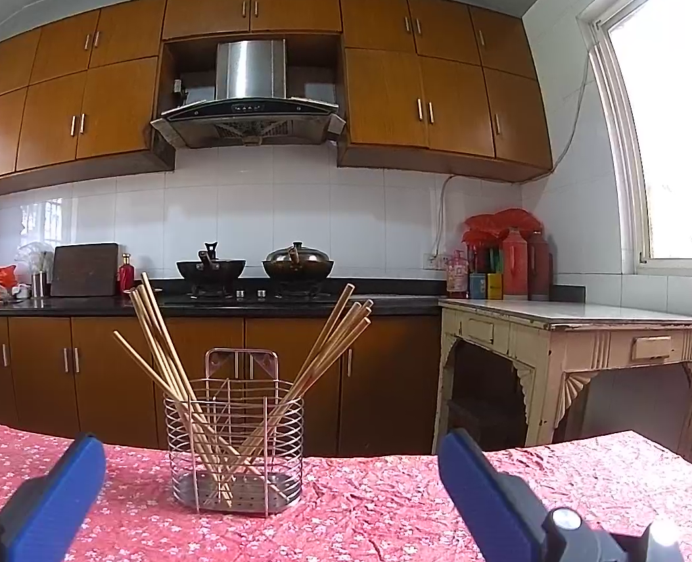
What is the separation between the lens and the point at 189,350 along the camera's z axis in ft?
4.618

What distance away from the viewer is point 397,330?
4.980 ft

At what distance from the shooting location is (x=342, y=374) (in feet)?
4.895

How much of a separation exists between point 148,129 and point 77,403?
124.2cm

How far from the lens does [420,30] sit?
68.56 inches

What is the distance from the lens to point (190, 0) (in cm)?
158.3

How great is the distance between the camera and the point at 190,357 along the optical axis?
1.408 m

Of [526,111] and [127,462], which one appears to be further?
[526,111]

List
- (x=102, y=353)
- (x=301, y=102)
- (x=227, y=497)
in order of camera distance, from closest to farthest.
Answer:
(x=227, y=497)
(x=102, y=353)
(x=301, y=102)

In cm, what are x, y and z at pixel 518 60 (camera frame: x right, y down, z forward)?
(98.4, -119.8, 182.2)

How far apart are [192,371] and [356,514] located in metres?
1.199

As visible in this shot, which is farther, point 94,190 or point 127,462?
point 94,190

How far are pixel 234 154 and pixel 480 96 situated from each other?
1.285 metres

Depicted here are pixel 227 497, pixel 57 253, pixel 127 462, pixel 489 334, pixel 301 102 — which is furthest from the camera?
pixel 57 253

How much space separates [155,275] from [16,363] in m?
0.838

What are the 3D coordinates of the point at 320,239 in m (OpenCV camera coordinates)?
(-0.125, -0.208, 2.022)

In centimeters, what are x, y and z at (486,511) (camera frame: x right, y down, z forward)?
(3.7, 5.3, 8.2)

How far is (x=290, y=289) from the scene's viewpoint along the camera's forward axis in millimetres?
1710

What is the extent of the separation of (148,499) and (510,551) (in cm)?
41.1

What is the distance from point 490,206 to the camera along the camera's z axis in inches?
85.09

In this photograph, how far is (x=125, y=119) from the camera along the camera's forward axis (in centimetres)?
154.6

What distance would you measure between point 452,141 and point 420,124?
16.7 centimetres
